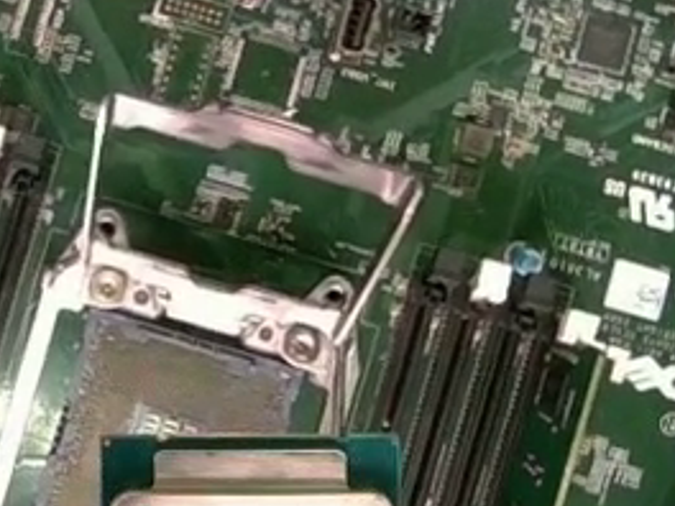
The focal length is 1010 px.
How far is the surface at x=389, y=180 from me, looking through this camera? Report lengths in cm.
24.0 cm.
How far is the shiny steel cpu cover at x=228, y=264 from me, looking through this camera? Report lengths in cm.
23.8 cm.
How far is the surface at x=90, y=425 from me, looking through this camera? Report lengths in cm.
23.2 cm.
